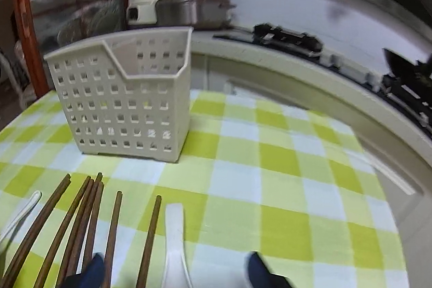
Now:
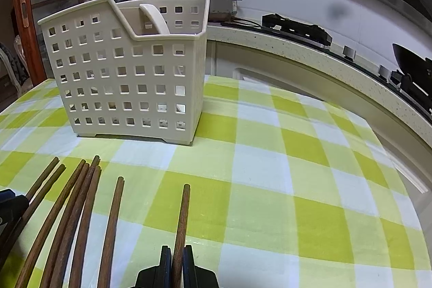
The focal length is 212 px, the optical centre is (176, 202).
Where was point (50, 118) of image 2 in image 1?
[56, 133]
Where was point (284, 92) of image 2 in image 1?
[269, 105]
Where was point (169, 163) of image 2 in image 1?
[158, 179]
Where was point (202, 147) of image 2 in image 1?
[187, 164]
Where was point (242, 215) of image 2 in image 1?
[214, 221]
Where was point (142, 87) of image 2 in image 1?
[135, 117]
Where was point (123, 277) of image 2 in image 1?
[121, 268]
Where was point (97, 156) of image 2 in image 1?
[100, 173]
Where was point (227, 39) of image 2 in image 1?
[217, 53]
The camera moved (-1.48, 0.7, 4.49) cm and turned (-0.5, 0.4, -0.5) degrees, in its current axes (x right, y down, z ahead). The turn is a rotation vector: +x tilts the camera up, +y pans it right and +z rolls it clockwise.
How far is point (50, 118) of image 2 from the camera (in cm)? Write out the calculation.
Match in image 1: (56, 133)
Lens distortion: too large to triangulate
Estimated depth ~ 27.2 cm
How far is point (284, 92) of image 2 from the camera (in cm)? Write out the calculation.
Match in image 1: (269, 105)
Lens distortion: too large to triangulate
Estimated depth ~ 31.4 cm
